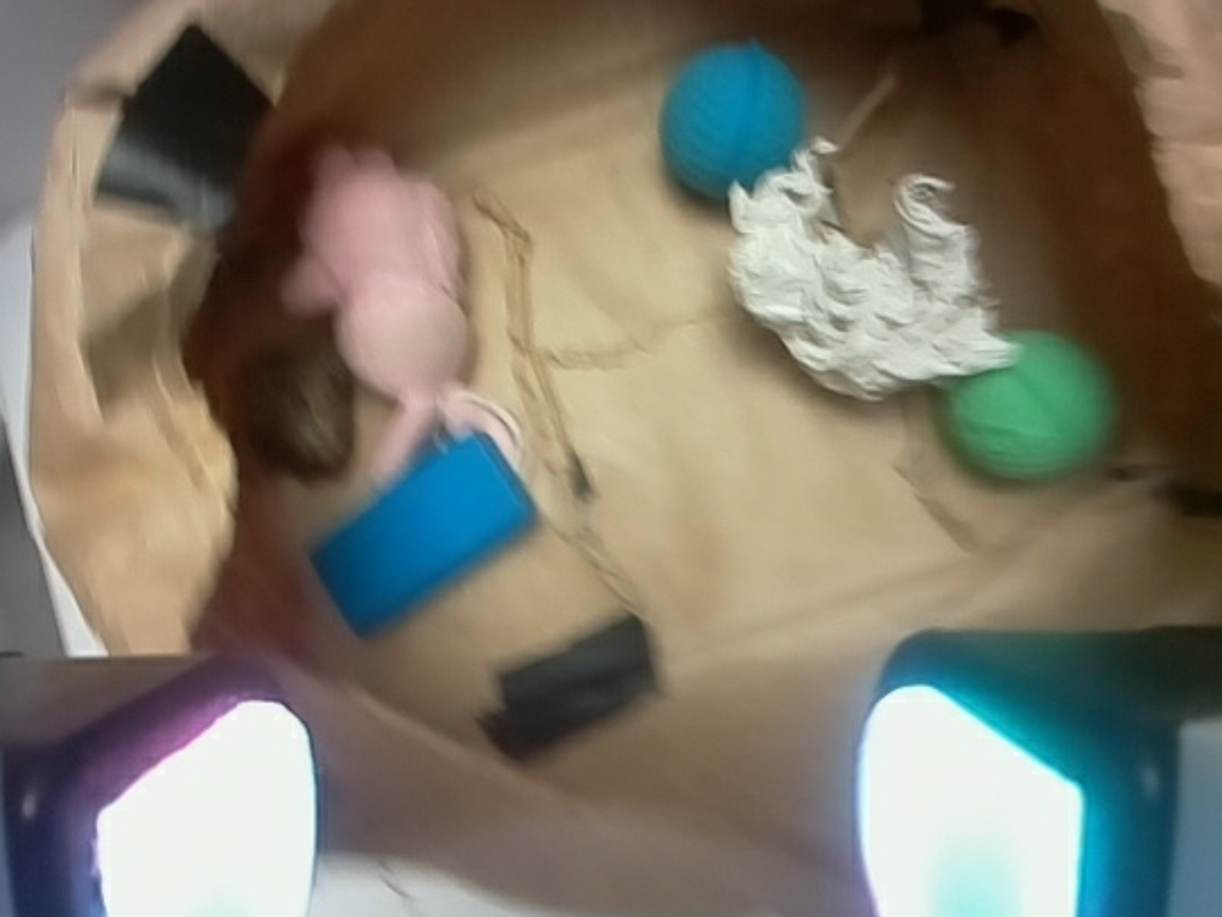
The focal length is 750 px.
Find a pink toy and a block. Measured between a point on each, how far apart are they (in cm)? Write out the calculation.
Pink toy: at (387, 281), depth ≈ 18.9 cm
Block: at (425, 529), depth ≈ 19.7 cm
Difference in the image plane ≈ 6.5 cm
Depth difference = 19.7 - 18.9 = 0.8 cm
Straight-line distance = √(difference in the image plane² + depth difference²) = √(6.5² + 0.8²) = 6.5 cm
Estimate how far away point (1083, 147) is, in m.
0.18
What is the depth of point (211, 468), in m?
0.13
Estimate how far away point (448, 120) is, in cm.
20.9
